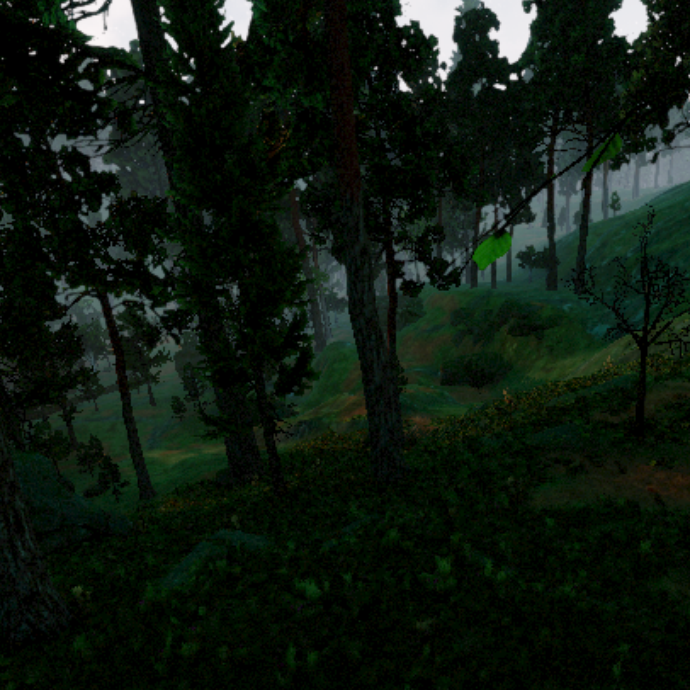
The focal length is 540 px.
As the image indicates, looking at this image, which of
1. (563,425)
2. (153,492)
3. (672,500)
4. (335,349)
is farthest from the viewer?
(335,349)

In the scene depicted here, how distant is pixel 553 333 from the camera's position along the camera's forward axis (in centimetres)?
5220

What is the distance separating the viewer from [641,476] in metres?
13.9

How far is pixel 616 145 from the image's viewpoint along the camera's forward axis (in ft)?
5.75

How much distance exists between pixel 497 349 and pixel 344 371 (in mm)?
17753

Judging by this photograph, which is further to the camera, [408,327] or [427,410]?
[408,327]

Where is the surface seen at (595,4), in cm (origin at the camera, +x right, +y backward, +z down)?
(2449, -5564, -3252)

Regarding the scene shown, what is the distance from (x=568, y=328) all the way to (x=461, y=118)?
2896cm

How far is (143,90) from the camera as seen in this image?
31355 millimetres

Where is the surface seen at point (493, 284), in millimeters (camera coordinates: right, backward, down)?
(21173, -77005, -8138)

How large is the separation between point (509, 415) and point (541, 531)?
13.4 metres

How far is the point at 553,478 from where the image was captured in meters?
14.8

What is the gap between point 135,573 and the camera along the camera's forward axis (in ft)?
42.9

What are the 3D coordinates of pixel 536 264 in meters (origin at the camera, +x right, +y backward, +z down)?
(26.34, -74.63, -10.68)

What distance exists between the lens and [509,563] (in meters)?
9.88

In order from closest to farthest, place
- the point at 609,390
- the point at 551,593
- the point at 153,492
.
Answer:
the point at 551,593 < the point at 609,390 < the point at 153,492

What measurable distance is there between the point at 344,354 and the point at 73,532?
49967 mm

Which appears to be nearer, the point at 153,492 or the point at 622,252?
the point at 153,492

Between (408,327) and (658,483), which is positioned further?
(408,327)

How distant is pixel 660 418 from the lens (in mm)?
17021

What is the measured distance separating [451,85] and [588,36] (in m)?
16.3

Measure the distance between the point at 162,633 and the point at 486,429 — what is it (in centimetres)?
1821

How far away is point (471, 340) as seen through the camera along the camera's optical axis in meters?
61.4
